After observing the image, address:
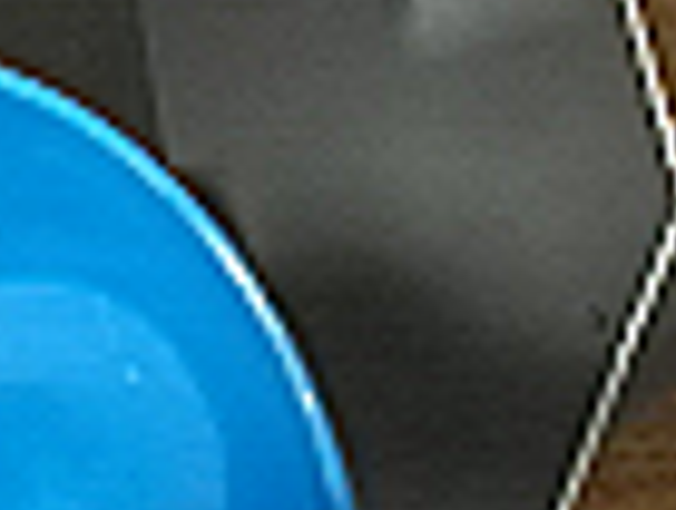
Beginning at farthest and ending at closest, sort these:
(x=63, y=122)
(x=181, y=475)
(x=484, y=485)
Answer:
(x=484, y=485)
(x=181, y=475)
(x=63, y=122)

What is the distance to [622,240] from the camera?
0.396 meters

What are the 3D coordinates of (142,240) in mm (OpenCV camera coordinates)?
(-36, -3, 160)

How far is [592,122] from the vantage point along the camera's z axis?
0.407 meters

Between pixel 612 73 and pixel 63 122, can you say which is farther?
pixel 612 73

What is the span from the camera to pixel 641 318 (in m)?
0.390

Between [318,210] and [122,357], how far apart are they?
0.249 m

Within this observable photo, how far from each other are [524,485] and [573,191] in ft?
0.415

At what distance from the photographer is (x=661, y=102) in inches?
15.88

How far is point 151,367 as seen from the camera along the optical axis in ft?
0.604

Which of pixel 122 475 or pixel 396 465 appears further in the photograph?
pixel 396 465

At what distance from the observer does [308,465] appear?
0.139m

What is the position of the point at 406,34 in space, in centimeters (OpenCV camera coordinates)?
(3.1, -10.5, 42.8)

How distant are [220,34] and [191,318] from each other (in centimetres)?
30.8

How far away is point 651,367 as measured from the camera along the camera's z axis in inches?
15.98

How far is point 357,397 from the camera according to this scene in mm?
413

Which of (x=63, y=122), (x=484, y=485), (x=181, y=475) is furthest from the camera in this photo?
(x=484, y=485)

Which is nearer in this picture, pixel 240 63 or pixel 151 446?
pixel 151 446

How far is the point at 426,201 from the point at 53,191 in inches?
10.71

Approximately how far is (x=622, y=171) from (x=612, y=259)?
3.9 centimetres

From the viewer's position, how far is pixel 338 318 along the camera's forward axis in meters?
0.421

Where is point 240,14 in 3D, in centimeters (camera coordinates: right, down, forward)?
(-5.0, -12.3, 44.6)
